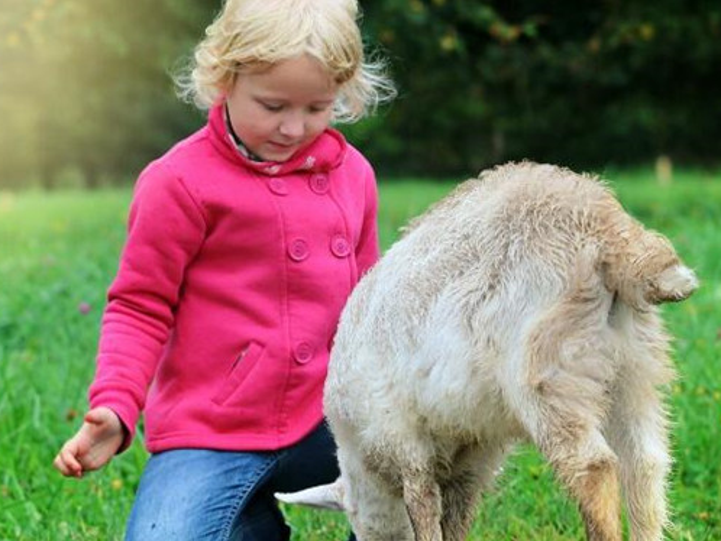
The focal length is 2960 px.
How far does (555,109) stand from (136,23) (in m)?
16.2

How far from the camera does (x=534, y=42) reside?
37951 millimetres

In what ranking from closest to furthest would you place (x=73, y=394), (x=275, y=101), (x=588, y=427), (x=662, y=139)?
(x=588, y=427) → (x=275, y=101) → (x=73, y=394) → (x=662, y=139)

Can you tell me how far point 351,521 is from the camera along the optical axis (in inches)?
251

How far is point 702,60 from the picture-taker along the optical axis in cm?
3521

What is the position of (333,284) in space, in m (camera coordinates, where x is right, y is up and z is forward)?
(-0.06, -0.03, 7.12)

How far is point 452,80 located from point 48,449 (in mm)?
29092

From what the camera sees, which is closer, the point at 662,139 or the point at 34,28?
the point at 34,28

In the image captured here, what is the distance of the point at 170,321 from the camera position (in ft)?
23.2

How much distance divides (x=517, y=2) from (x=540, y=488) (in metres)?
30.0

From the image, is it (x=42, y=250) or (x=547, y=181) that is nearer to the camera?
(x=547, y=181)

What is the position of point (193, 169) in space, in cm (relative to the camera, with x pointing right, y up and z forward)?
(-39, 24, 696)

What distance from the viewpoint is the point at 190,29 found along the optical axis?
24859mm

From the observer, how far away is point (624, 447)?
5.35 metres

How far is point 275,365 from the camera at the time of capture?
23.0 ft

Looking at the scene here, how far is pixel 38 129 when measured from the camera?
49.6 meters

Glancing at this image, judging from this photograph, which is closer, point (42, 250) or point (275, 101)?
point (275, 101)

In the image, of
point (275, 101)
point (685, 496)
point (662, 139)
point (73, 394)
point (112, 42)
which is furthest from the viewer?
point (662, 139)

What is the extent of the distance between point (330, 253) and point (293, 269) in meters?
0.14

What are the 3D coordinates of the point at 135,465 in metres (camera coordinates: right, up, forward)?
(-0.73, -0.63, 9.61)

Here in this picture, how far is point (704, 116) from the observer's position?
39.9 m

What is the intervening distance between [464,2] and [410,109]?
16.5 meters

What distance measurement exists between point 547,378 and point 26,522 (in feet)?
12.9
